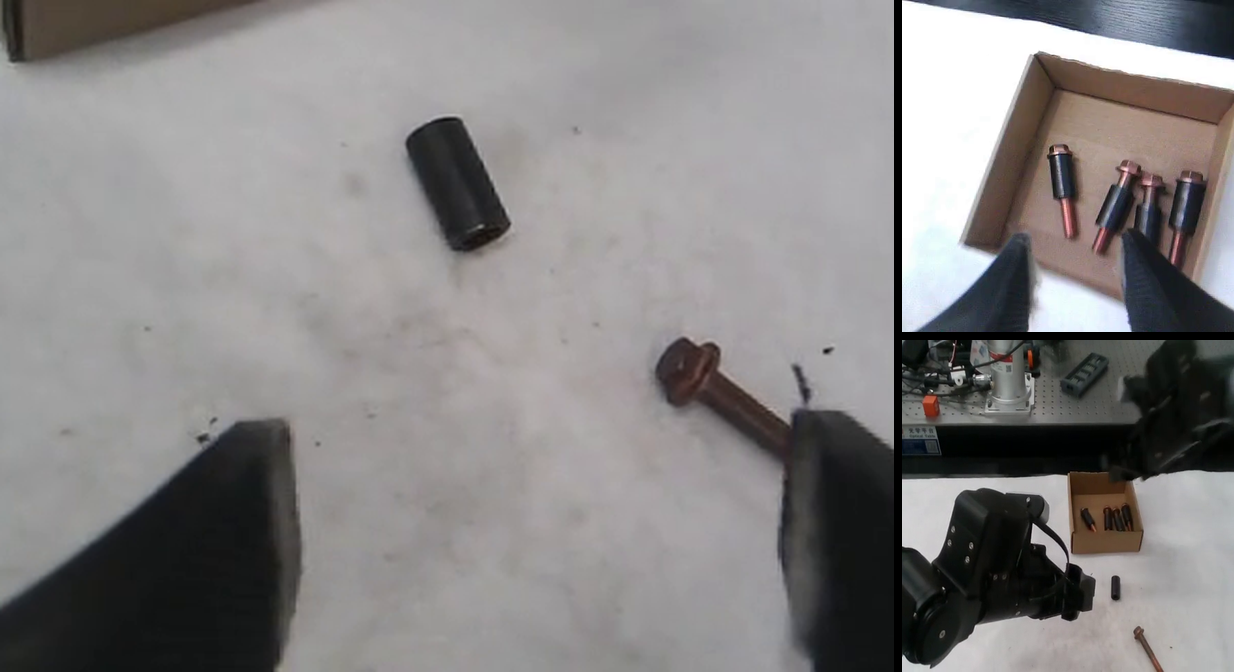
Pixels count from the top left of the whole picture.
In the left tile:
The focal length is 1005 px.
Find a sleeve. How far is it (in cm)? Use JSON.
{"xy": [457, 182], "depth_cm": 27.2}
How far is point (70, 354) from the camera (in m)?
0.22
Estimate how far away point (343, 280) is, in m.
0.26
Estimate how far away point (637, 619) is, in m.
0.25
